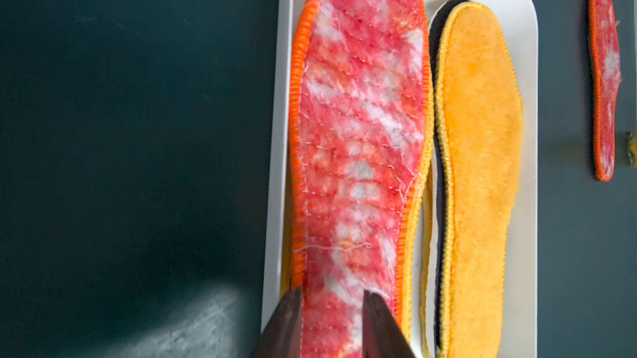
### How far forward, along the gripper's axis, is the orange-yellow insole located at 479,176 from the tips of the jaws (mm)? Digits only.
80

### How far left/right must the TCP travel to sit in line with the orange-yellow insole located at 479,176 (mm)? Digits only. Positive means left.
-90

